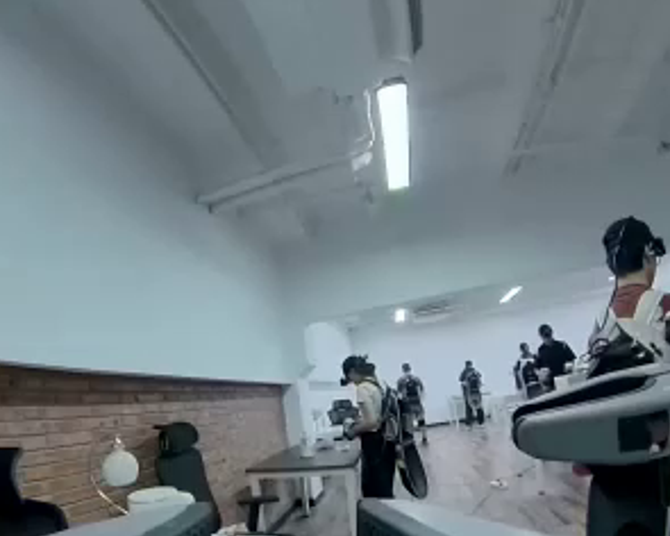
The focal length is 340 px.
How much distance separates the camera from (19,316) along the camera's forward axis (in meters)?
0.828

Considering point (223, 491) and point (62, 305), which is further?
point (223, 491)

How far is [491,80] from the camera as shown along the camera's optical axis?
263.9 cm

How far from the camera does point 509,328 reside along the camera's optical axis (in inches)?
212.11

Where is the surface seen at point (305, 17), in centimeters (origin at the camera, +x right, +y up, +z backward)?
(-9.3, 107.5, -134.0)

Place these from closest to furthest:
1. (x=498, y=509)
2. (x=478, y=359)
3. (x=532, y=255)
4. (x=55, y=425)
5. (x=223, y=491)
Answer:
(x=55, y=425) < (x=223, y=491) < (x=498, y=509) < (x=532, y=255) < (x=478, y=359)

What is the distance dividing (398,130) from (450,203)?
179.7 centimetres

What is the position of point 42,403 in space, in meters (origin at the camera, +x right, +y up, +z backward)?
(-1.055, -0.453, -0.897)

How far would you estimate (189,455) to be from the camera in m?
1.502

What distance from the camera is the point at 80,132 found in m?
1.317

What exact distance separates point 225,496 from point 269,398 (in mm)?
1264

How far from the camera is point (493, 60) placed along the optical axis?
245.0 cm

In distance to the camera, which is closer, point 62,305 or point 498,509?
point 62,305

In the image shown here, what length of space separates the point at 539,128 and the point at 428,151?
3.882 ft

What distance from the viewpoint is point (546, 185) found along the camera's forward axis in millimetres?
3770

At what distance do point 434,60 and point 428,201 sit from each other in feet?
5.762

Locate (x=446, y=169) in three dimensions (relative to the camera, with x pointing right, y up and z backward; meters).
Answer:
(1.187, 1.067, -3.664)

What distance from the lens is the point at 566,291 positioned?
5356mm

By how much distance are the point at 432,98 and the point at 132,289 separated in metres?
2.631

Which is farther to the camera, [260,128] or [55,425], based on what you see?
[260,128]

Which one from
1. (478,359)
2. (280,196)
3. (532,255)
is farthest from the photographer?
(478,359)

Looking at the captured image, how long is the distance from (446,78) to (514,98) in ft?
2.509

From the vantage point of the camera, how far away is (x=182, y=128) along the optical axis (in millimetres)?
2253
